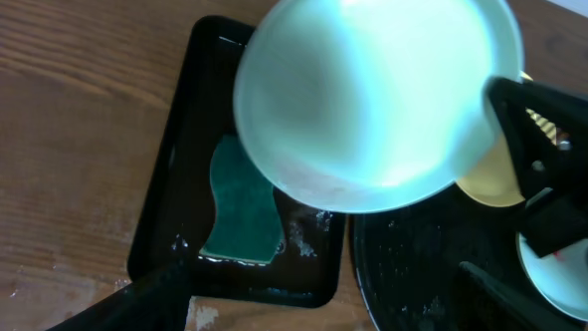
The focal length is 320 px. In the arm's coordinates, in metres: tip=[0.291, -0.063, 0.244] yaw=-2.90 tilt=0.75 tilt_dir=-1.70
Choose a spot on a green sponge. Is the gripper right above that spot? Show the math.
Green sponge: at (242, 208)
Going straight down, the gripper lands at: (242, 252)
Gap right in the picture ≈ -0.003 m
Gap up in the picture ≈ 0.043 m
Picture right, in the arm's axes = (cos(yaw), sin(yaw)) = (cos(-2.90), sin(-2.90)) = (-0.971, -0.239)
Picture up, in the arm's axes = (-sin(yaw), cos(yaw)) = (0.239, -0.971)
Move = gap right * picture right + gap up * picture up = -0.003 * (-0.971, -0.239) + 0.043 * (0.239, -0.971) = (0.013, -0.041) m
New position = tip + move = (0.291, -0.063) + (0.013, -0.041) = (0.304, -0.104) m
Distance to move = sqrt(0.013^2 + (-0.041)^2) = 0.043 m
Lined up (within 0.02 m)? 0.043 >= 0.02, so no
